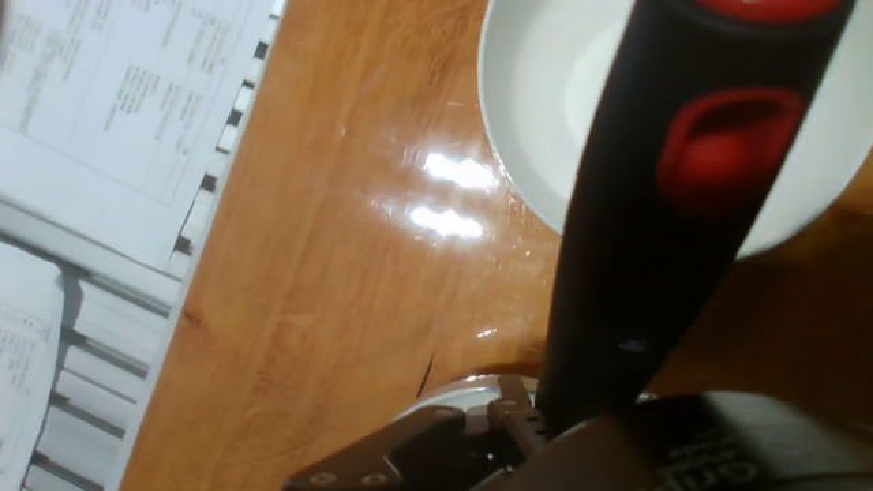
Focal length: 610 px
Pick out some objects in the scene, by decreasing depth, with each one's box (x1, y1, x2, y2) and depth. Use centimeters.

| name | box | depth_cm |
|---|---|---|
| white printed paper | [0, 243, 63, 491] | 42.3 |
| white rack | [0, 0, 285, 491] | 41.8 |
| white printed paper | [0, 0, 273, 270] | 41.3 |
| white bowl | [479, 0, 873, 256] | 35.0 |

